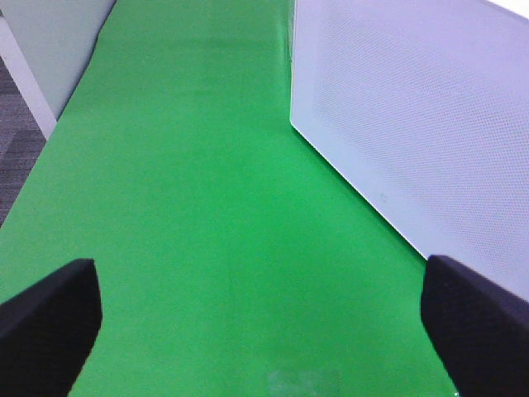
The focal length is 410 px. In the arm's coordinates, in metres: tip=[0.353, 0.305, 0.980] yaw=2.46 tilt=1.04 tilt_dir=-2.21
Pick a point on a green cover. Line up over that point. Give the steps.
Green cover: pixel (254, 279)
Where the gripper would land: below the picture
Error right in the picture ~ -0.022 m
Error up in the picture ~ 0.127 m
Picture right, in the arm's axes = (cos(yaw), sin(yaw)) = (cos(2.46), sin(2.46)) = (-0.777, 0.630)
Picture up, in the arm's axes = (-sin(yaw), cos(yaw)) = (-0.630, -0.777)
Move = error right * picture right + error up * picture up = -0.022 * (-0.777, 0.630) + 0.127 * (-0.630, -0.777) = (-0.063, -0.113) m
Target = tip + move = (0.353, 0.305) + (-0.063, -0.113) = (0.290, 0.192) m
Distance to move = sqrt((-0.063)**2 + (-0.113)**2) = 0.129 m
Lined up to begin with (within 0.02 m)? 0.129 >= 0.02, so no
